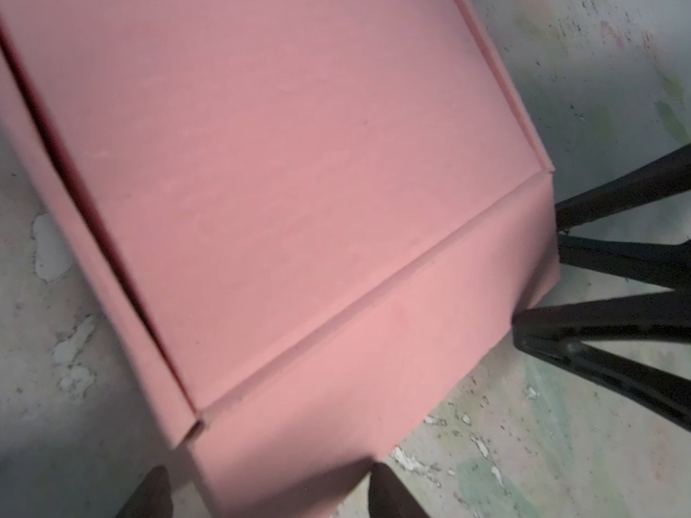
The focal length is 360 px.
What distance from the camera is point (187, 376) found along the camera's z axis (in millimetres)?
65

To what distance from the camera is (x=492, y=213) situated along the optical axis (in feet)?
0.422

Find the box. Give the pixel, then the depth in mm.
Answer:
(267,142), 88 mm

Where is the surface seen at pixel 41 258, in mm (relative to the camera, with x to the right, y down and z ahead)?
(-85, 0, 87)

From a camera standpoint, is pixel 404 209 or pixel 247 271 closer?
pixel 247 271

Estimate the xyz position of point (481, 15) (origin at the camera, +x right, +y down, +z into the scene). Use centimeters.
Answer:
(7.4, -13.1, 23.8)

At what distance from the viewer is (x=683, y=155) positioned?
0.153 meters

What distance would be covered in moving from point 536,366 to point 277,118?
0.548 feet

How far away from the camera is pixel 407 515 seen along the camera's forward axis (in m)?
0.076

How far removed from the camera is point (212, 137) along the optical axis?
0.079m

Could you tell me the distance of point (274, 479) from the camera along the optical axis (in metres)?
0.077

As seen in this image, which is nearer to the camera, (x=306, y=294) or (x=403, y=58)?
(x=306, y=294)

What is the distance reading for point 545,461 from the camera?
0.183 metres

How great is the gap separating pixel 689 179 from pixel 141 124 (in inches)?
6.88

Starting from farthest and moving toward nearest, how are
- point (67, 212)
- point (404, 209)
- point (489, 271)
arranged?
1. point (489, 271)
2. point (404, 209)
3. point (67, 212)

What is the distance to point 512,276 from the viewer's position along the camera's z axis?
141 millimetres

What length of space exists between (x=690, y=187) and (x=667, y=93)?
0.859 feet

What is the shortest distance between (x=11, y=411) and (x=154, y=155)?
73 mm
